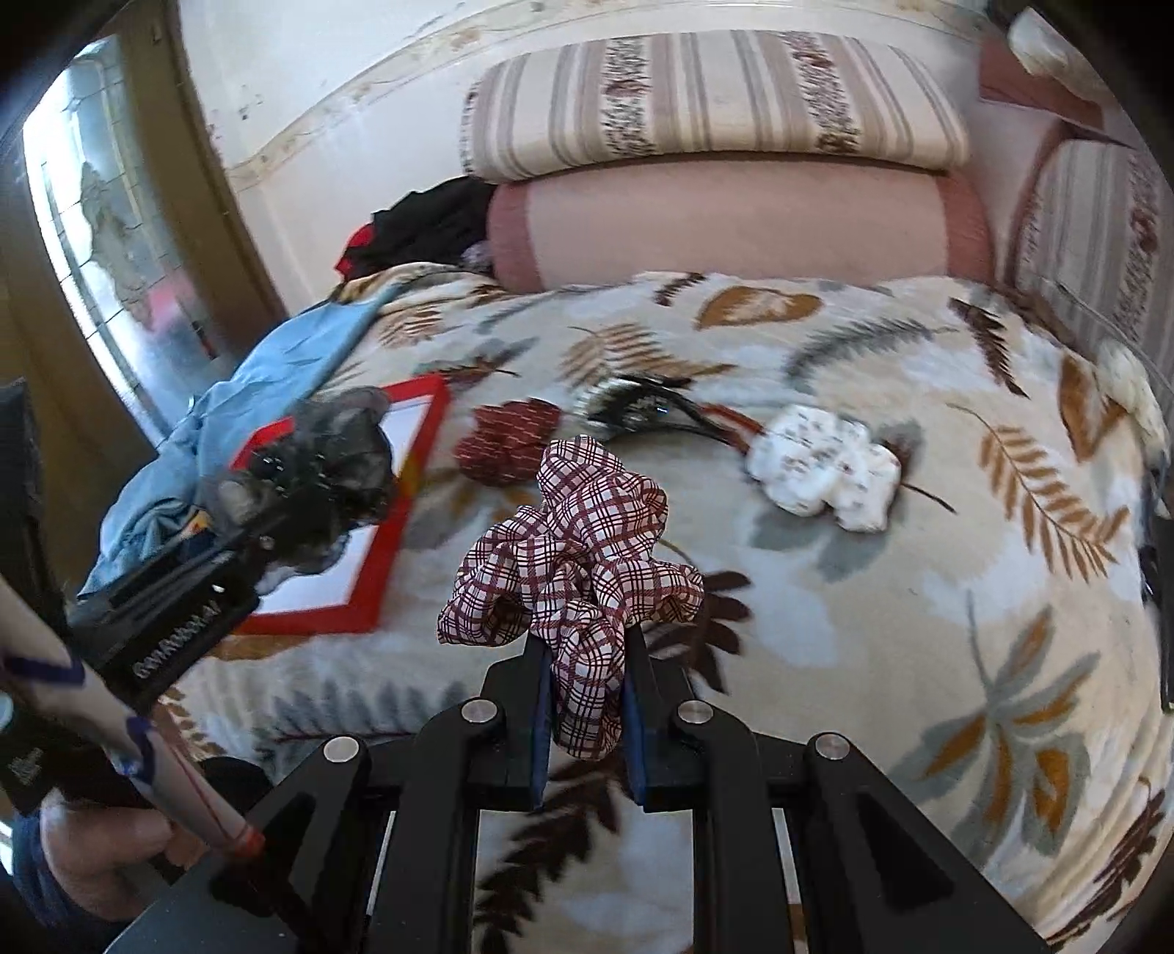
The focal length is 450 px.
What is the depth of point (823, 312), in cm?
39.8
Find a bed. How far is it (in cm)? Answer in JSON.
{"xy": [916, 624], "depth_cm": 17.3}
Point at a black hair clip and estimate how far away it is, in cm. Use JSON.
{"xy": [646, 408], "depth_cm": 31.6}
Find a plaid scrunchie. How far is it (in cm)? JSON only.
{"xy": [579, 543], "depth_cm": 12.0}
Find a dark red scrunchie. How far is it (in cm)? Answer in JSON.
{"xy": [507, 439], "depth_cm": 30.8}
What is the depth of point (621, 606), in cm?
10.7
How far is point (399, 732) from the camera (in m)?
0.196
